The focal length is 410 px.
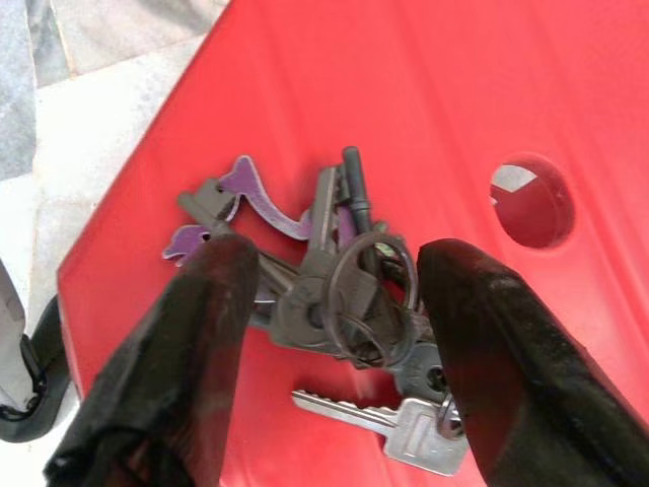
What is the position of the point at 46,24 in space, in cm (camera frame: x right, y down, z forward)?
(-43.0, -33.1, 63.3)

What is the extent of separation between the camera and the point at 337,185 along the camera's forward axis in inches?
5.21

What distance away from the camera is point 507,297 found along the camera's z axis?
6.7 cm

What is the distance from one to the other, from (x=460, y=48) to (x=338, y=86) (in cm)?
4.7

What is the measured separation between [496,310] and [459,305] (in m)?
0.012

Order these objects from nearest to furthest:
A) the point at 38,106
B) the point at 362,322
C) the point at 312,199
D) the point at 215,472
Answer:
the point at 215,472
the point at 362,322
the point at 312,199
the point at 38,106

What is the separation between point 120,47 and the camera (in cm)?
62.9

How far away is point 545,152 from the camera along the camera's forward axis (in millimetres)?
142

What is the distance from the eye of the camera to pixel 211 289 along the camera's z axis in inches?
2.78

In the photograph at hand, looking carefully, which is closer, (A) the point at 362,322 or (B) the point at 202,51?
(A) the point at 362,322

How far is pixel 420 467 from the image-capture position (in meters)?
0.115

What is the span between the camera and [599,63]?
14.9cm

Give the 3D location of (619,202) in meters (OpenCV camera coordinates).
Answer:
(0.101, -0.013, 0.139)

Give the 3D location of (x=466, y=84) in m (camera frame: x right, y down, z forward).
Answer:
(0.051, -0.055, 0.145)

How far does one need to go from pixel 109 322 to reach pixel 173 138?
2.45 inches

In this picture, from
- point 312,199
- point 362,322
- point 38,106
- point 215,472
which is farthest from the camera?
point 38,106

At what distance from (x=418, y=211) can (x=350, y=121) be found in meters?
0.039

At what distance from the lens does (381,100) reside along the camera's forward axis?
14.3 centimetres

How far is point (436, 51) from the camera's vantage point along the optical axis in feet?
0.482

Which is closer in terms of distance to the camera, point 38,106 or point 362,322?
point 362,322

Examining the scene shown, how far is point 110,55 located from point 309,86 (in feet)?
2.053

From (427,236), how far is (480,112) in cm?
4.9

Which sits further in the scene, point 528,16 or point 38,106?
point 38,106
